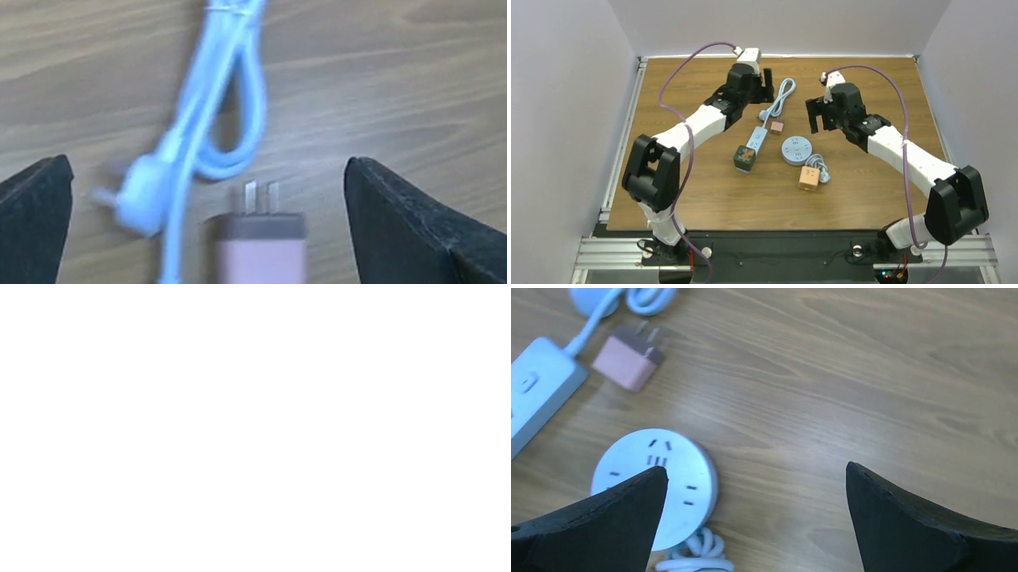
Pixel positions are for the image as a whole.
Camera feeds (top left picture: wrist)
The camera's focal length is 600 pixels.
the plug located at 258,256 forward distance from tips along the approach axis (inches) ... 1.7
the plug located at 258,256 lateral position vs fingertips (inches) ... 0.8 right
